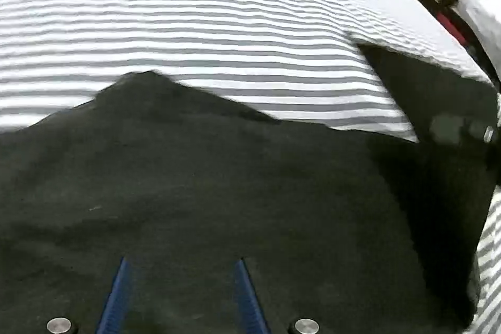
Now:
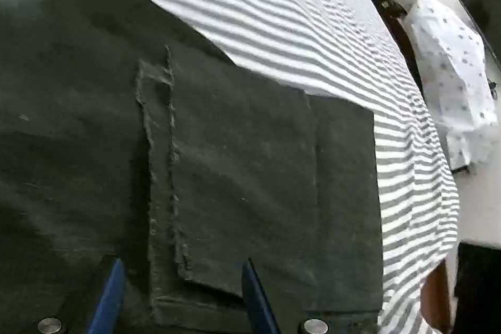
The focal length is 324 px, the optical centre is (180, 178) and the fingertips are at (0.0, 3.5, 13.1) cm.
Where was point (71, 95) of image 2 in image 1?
[133, 183]
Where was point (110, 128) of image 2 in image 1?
[169, 203]
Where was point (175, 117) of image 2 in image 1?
[225, 183]
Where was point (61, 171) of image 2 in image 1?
[131, 242]
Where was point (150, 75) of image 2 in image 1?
[198, 151]
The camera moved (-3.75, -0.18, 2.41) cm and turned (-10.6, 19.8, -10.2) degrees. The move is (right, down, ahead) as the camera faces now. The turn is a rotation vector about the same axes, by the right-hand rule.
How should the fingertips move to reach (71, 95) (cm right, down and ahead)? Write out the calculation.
Match in image 1: (133, 183)
Lens distortion: too large to triangulate
Estimated depth ≈ 14.6 cm
Right of the camera ≈ -5.2 cm
Down from the camera ≈ -4.0 cm
Offset = (right, down, depth) - fingertips = (-5.2, -4.0, 14.6) - (0.0, 3.5, 13.1) = (-5.2, -7.5, 1.5) cm
If I closed now, would that point be between the fingertips? no
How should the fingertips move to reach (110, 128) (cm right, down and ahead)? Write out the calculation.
Match in image 1: (169, 203)
Lens distortion: small
Without the rotation = (169, 203) rotated by (10.6, -19.8, 10.2) degrees = (52, 129)
Shift in x = 52 - 110 = -58 px
Pixels from centre = 52 - 180 = -128 px
Depth = (focal length × move right - pixels from centre × move ahead) / shift = (324 × (-3.75) - (-128) × 2.41) / (-58) = (-1215 - (-308.48)) / (-58) = -906.52 / (-58) = 15.6 cm
Right of the camera = (x - centre x) × depth / focal length = (110 - 180) × 15.6 / 324 = -3.4 cm
Down from the camera = (y - centre y) × depth / focal length = (128 - 178) × 15.6 / 324 = -2.4 cm
Offset = (right, down, depth) - fingertips = (-3.4, -2.4, 15.6) - (0.0, 3.5, 13.1) = (-3.4, -5.9, 2.5) cm
If I closed now, would that point be between the fingertips? no
